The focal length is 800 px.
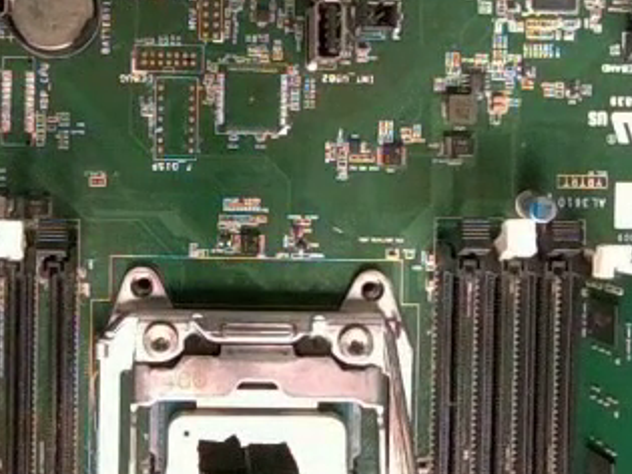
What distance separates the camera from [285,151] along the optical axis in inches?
7.63

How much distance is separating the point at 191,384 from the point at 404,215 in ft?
0.214

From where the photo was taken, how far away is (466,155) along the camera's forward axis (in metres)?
0.200

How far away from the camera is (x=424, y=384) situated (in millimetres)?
204

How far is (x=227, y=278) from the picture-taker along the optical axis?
0.194m

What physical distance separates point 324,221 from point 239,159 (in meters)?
0.026

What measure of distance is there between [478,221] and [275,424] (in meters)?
0.066

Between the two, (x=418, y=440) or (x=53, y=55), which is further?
(x=418, y=440)

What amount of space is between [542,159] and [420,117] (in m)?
0.032

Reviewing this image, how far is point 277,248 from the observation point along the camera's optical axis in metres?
0.196

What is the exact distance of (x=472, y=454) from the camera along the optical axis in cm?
20.5

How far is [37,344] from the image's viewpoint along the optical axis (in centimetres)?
18.7

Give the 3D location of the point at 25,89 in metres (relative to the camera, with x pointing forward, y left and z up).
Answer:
(0.183, 0.070, 0.036)

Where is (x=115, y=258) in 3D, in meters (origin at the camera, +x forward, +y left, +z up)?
(0.190, 0.049, -0.005)

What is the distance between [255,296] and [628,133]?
0.100m

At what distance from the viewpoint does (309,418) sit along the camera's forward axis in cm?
19.1

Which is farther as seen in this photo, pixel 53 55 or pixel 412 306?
pixel 412 306

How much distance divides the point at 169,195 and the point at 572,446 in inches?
4.48

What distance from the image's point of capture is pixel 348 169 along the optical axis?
19.6 cm

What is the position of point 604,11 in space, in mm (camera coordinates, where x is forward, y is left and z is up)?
(203, -71, 56)
